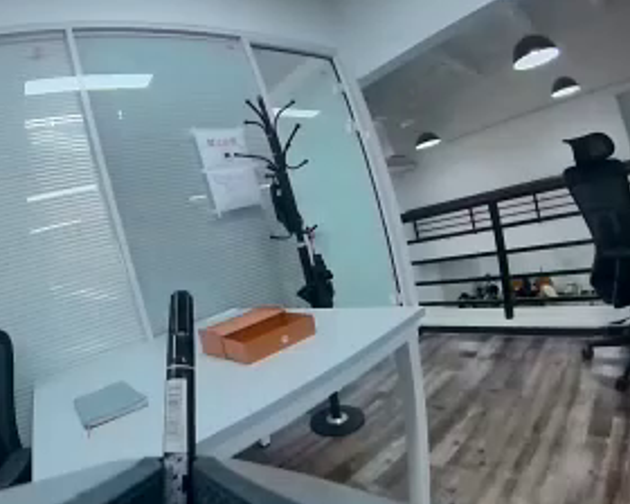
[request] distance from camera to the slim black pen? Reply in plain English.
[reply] Looks like 0.09 m.
